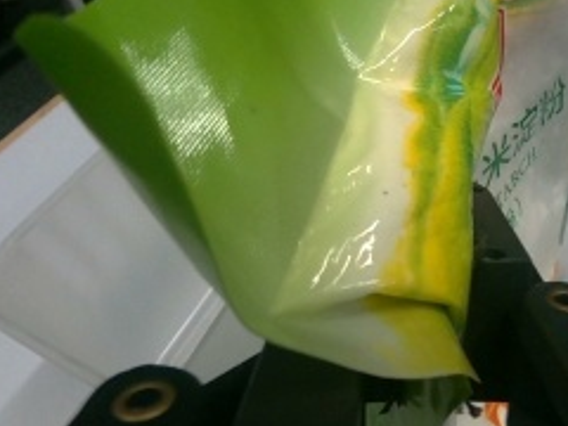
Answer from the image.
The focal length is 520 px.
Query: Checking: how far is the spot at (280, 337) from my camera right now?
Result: 2.7 in
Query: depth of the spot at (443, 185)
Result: 2.8 in
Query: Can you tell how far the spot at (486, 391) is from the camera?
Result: 3.0 in
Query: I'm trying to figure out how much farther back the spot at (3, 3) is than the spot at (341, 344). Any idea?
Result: 78.5 in
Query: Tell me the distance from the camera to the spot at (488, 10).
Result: 3.3 in
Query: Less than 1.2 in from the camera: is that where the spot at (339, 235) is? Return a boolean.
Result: False
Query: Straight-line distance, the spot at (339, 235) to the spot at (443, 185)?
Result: 0.6 in
